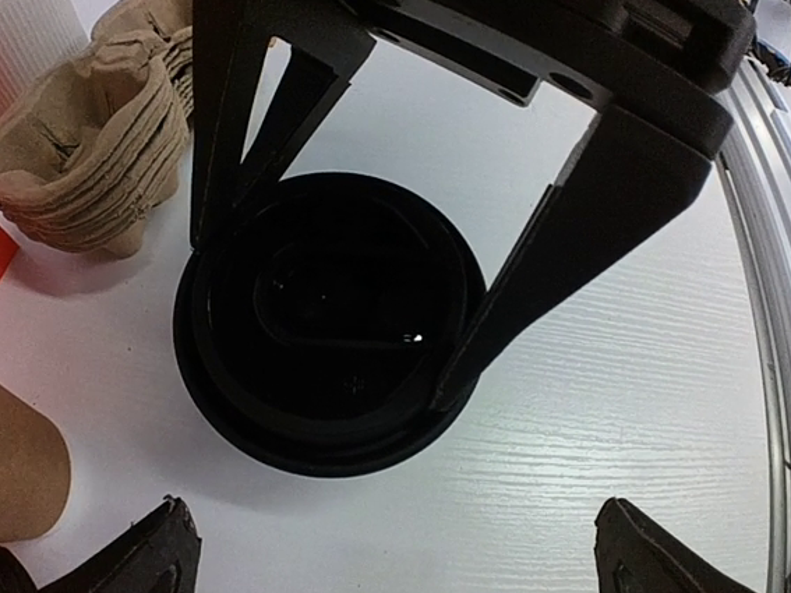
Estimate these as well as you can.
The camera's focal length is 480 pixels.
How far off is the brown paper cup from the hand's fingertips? 6.1 inches
